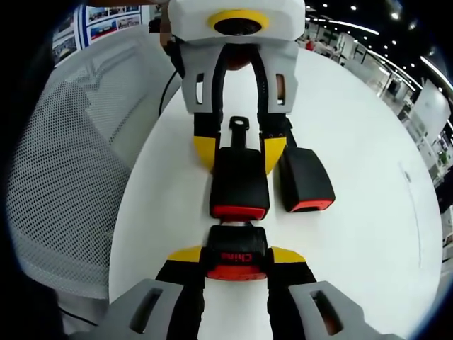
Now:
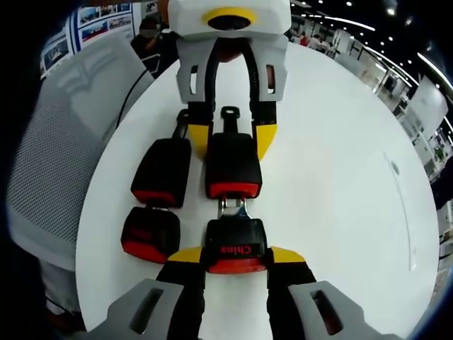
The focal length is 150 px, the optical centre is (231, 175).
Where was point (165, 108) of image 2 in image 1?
hidden
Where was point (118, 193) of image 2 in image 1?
[172, 206]
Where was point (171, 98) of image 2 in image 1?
hidden
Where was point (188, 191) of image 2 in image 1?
hidden
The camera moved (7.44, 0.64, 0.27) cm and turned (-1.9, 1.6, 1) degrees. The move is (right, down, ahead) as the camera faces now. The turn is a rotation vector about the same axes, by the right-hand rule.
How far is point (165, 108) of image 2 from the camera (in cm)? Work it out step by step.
Match in image 1: hidden, so can't triangulate
Estimated depth ≈ 23.4 cm
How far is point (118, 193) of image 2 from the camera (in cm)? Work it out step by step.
Match in image 1: (172, 206)
Lens distortion: too large to triangulate
Estimated depth ≈ 14.9 cm
